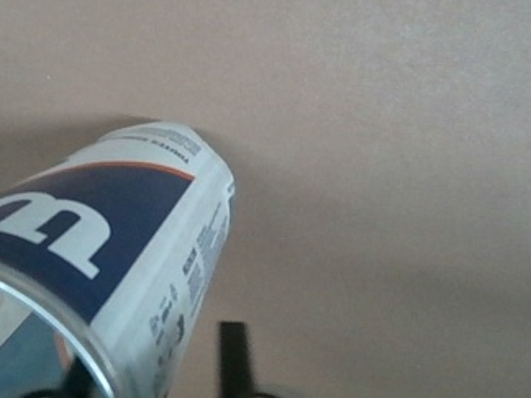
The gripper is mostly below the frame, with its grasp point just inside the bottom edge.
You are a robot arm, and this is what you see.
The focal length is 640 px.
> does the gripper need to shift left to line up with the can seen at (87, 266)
yes
